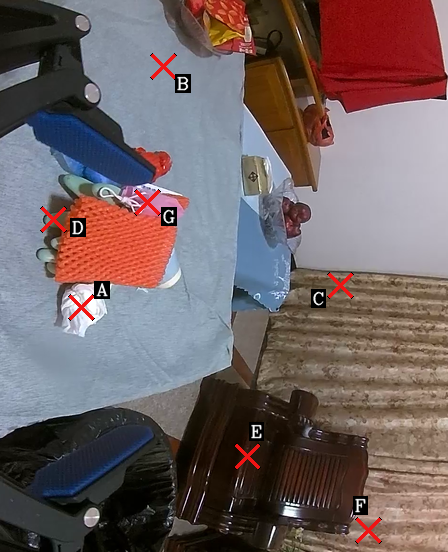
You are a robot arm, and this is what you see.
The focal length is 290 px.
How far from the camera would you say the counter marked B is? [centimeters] 48.1
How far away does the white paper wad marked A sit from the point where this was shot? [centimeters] 31.2
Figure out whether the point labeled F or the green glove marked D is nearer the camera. green glove marked D
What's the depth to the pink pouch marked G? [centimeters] 33.5
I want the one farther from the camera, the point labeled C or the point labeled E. point labeled C
